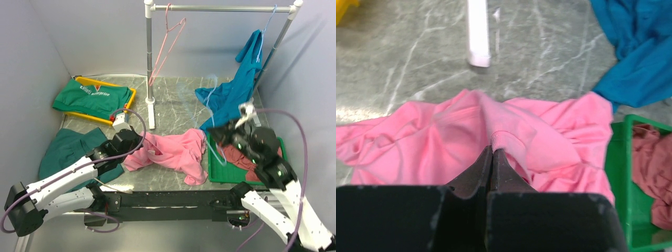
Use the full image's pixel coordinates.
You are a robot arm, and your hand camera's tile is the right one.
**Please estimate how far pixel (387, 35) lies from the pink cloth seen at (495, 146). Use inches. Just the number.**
8.8

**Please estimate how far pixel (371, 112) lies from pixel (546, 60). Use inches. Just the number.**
11.5

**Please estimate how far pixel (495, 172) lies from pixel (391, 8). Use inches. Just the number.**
10.9

